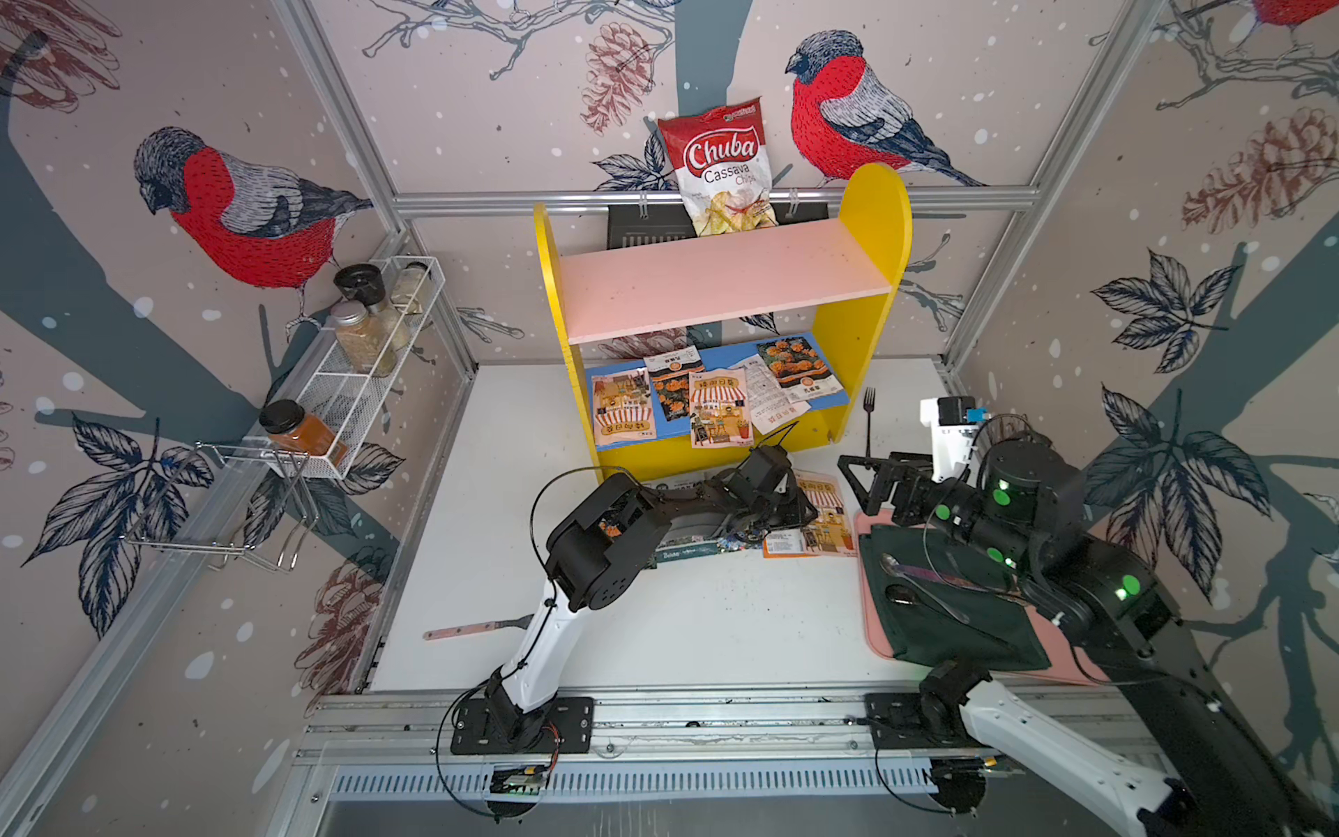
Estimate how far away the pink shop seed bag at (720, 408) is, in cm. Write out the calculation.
Edges: (690, 412), (749, 404)
Real size ≈ 11.2 cm
Size in the image = √((749 − 690)² + (412 − 404)²) = 60 px
Focal length ≈ 510 px
Distance = focal length × real size / size in the image = 510 × 11.2 / 60 = 95.2 cm
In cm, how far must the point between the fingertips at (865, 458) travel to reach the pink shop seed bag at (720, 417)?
34.6
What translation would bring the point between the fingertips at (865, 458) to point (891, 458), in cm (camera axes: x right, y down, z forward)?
4.2, 0.2, 2.1
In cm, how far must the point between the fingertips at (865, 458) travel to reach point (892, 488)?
9.1
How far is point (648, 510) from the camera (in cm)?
58.5
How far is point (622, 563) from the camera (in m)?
0.538
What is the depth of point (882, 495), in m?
0.539
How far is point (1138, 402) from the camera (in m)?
0.769
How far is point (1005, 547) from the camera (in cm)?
47.4
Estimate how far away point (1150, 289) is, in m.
0.742
